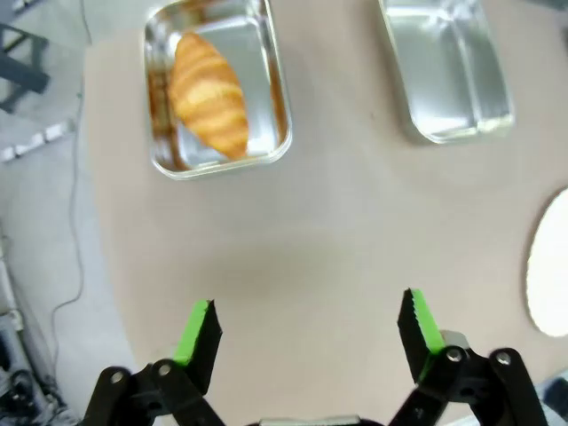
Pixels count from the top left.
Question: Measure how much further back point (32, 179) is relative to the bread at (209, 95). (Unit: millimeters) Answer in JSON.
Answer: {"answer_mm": 912}

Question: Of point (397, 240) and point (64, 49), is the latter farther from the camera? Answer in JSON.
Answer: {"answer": true}

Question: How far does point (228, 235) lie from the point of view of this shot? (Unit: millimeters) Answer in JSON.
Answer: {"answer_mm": 331}

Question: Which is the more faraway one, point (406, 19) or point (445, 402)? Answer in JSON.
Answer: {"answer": "point (406, 19)"}

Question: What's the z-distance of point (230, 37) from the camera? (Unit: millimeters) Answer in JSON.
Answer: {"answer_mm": 311}

